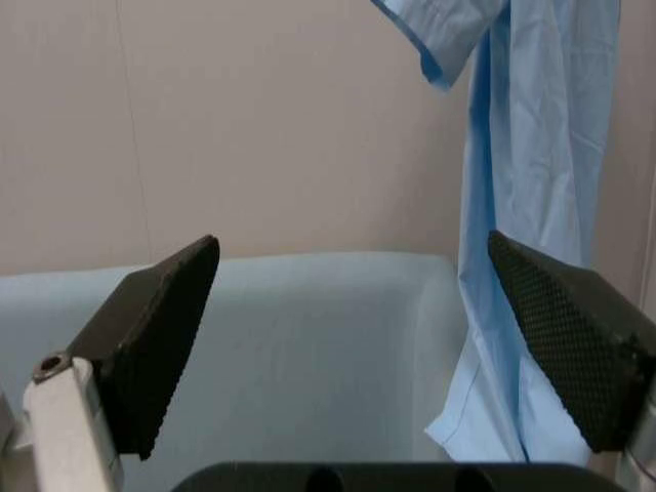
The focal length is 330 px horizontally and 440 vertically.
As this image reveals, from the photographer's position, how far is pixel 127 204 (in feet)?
2.413

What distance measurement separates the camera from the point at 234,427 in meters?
0.675

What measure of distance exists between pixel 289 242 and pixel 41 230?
0.563 meters

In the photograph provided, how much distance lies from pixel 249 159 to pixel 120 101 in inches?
10.99

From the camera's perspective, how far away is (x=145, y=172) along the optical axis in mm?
721

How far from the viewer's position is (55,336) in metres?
0.682

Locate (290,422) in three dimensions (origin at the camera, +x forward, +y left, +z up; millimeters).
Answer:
(672, 69, -263)

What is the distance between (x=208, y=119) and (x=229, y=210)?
0.149 metres

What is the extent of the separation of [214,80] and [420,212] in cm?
48.5

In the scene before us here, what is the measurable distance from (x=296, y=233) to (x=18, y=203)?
2.036 ft

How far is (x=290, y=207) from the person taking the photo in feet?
2.413

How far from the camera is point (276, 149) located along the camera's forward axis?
0.711 metres

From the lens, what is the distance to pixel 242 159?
71.6cm

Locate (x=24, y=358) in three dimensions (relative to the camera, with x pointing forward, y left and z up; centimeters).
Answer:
(68.4, 62.3, -17.0)

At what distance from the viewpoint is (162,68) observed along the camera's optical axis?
26.55 inches

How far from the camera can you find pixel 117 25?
2.122ft

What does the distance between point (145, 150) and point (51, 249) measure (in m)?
0.294

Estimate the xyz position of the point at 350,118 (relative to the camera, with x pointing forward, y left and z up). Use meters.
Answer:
(0.697, -0.053, 0.205)
